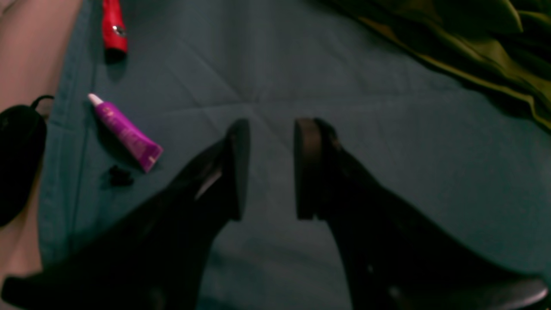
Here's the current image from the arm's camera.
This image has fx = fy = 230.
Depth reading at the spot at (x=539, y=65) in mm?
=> 180
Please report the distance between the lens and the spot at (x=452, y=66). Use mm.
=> 189
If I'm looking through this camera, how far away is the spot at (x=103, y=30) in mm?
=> 208
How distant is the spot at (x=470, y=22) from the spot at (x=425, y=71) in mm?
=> 53
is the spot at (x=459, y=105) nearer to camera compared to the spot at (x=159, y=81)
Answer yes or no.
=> yes
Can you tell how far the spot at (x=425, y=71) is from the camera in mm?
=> 192
